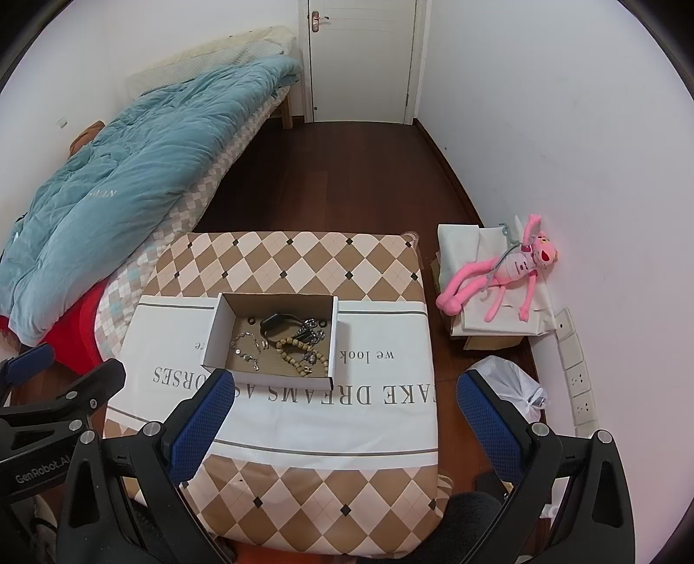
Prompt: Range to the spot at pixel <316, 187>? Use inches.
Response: 54.4 in.

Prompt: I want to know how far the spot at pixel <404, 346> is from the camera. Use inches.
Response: 16.1 in.

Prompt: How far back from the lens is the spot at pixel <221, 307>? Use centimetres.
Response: 37.6 cm.

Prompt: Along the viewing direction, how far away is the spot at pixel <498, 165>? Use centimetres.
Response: 89.0 cm.

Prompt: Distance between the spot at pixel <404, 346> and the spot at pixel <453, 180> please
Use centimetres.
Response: 132.6 cm.

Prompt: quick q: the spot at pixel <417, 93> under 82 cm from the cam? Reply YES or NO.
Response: NO.

